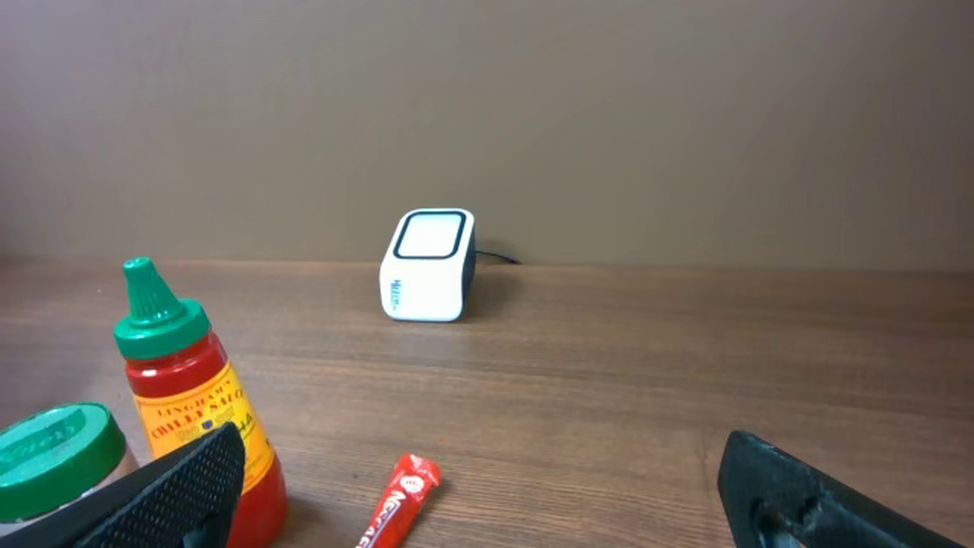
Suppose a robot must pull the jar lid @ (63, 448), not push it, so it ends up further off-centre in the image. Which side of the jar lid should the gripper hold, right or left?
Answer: Left
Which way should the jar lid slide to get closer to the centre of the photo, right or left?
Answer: Right
